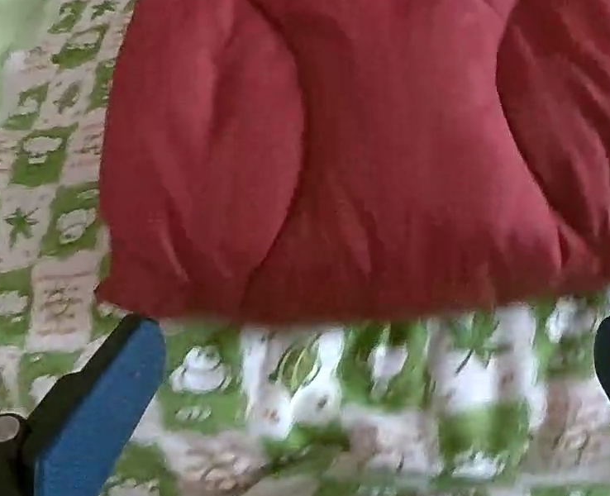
- What is the distance between the camera and the dark red quilted puffy garment @ (487, 59), in millimeters? Digits only.
= 138
- which is deeper the spot at (497, 324) or the spot at (504, 66)
= spot at (497, 324)
